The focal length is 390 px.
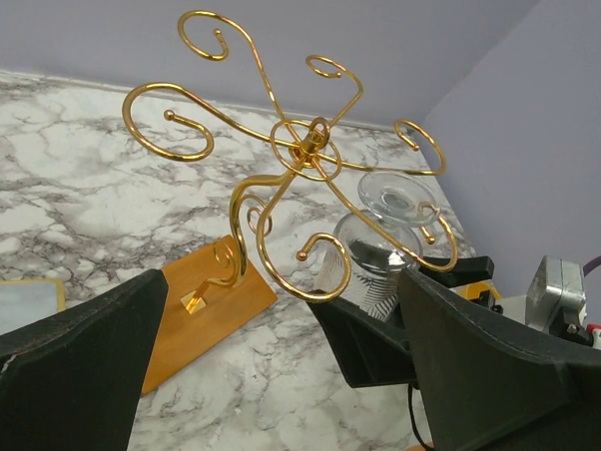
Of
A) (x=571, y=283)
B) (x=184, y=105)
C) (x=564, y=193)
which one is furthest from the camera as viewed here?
(x=564, y=193)

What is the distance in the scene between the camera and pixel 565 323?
0.231m

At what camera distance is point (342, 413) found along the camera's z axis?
528 millimetres

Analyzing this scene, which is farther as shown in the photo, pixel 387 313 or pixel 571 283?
pixel 387 313

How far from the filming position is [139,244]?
1.714 ft

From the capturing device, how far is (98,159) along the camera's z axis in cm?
56.3

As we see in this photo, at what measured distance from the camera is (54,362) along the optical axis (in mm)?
81

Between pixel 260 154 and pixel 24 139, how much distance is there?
361mm

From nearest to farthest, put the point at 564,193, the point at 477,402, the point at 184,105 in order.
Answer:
the point at 477,402 < the point at 184,105 < the point at 564,193

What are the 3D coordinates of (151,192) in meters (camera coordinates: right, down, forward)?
(-0.220, -0.049, 0.576)

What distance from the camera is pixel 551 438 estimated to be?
0.207ft

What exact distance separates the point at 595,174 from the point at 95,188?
845 millimetres

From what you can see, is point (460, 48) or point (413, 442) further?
point (460, 48)

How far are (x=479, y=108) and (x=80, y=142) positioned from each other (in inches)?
32.47

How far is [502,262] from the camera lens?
868mm

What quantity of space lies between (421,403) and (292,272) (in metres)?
0.283

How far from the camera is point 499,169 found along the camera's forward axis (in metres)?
0.869

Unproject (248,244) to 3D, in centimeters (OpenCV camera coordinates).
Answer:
(-8.1, 3.0, 60.3)

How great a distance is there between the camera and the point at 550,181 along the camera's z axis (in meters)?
0.778

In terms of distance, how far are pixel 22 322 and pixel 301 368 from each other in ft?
1.100

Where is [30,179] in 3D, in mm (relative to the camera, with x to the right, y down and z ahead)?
(-351, -60, 502)

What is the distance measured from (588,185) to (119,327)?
2.805 feet

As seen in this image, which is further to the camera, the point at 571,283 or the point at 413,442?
the point at 413,442
